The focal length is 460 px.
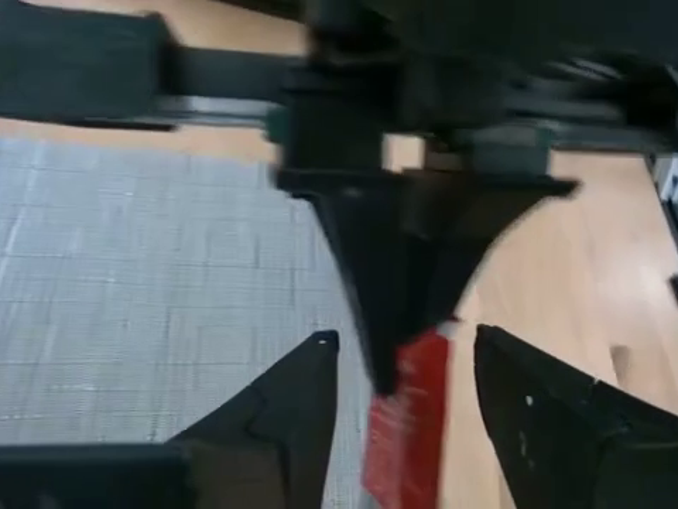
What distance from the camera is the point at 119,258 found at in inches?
9.62

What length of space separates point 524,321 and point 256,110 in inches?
9.29

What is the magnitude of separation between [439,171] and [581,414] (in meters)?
0.071

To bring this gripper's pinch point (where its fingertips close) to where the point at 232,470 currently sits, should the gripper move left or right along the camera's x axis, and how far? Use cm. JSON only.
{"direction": "left", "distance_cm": 2.5}

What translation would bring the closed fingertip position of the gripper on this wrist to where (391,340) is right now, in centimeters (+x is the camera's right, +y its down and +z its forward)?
(-0.1, 0.2, 1.2)

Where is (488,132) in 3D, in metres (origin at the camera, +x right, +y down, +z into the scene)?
(0.033, -0.027, 0.101)

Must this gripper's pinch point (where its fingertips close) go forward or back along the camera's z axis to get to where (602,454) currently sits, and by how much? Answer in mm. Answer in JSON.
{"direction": "back", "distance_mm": 52}

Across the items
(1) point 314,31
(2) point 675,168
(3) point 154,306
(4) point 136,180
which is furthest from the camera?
(2) point 675,168

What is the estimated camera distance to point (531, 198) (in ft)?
0.359

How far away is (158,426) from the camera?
21.1cm

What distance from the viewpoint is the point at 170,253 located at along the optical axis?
252 mm

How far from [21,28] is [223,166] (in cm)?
20.8

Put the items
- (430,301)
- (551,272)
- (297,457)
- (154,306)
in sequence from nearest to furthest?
(297,457) < (430,301) < (154,306) < (551,272)

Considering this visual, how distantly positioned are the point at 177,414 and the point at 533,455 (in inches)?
7.15

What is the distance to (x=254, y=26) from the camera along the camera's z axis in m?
0.349

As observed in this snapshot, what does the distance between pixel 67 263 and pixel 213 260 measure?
2.82 inches

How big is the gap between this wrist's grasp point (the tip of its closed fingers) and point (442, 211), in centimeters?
3.3

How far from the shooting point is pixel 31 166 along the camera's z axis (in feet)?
0.846

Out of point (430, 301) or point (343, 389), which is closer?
point (430, 301)

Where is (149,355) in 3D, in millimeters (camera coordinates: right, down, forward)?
(-92, 49, 225)

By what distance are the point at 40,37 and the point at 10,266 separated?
0.192 metres

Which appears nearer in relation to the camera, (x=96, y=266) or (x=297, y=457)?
(x=297, y=457)

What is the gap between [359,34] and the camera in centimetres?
9.3

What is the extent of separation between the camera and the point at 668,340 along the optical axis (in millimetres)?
302

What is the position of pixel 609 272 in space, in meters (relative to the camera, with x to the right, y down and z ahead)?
(0.195, 0.013, 0.319)

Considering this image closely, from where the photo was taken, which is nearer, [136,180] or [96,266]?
[96,266]

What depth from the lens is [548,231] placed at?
32.4 centimetres
